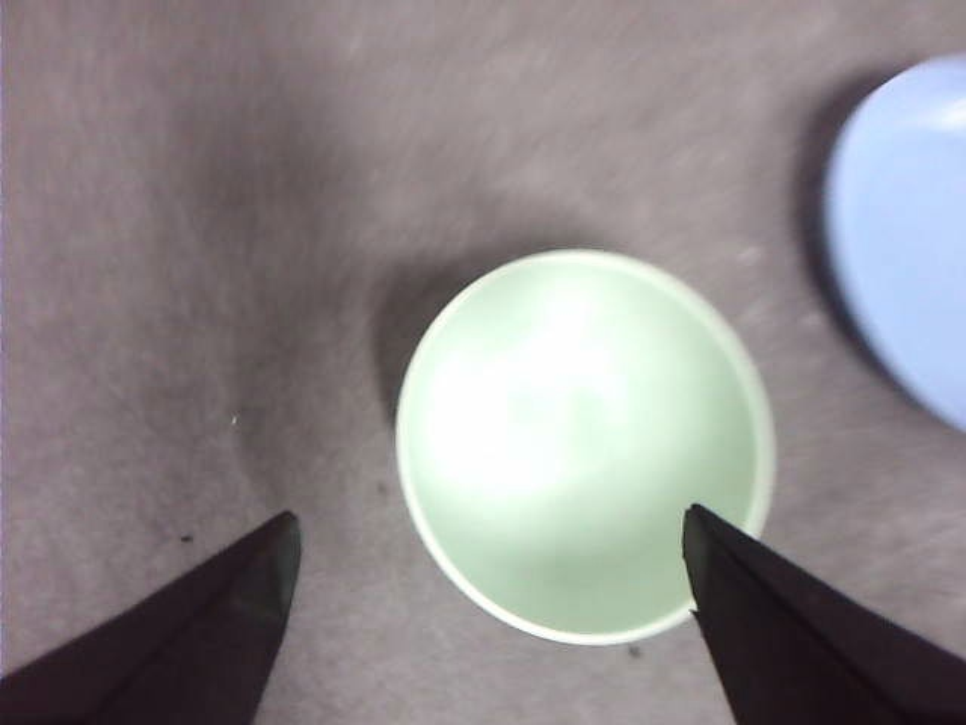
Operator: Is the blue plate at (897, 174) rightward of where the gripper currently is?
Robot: yes
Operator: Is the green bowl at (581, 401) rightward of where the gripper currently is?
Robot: yes
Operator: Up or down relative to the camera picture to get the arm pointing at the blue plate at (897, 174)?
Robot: up
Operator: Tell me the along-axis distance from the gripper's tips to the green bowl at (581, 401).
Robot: 164 mm
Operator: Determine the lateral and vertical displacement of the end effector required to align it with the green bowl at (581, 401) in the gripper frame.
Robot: right 36 mm and down 47 mm
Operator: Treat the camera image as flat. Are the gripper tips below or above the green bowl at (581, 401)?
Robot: below
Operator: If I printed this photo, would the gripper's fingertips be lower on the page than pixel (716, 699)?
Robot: no
